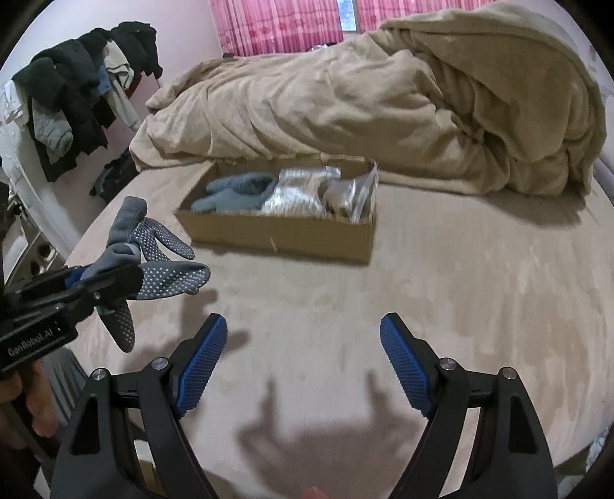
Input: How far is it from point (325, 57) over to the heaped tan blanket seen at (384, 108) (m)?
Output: 0.347
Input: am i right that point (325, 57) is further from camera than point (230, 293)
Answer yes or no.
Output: Yes
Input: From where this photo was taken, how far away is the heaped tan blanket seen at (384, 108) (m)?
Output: 0.284
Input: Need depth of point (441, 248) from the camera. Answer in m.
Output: 0.265
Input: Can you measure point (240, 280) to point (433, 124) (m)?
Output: 0.350
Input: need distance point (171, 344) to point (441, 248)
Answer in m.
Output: 0.349
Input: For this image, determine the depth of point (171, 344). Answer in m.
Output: 0.227
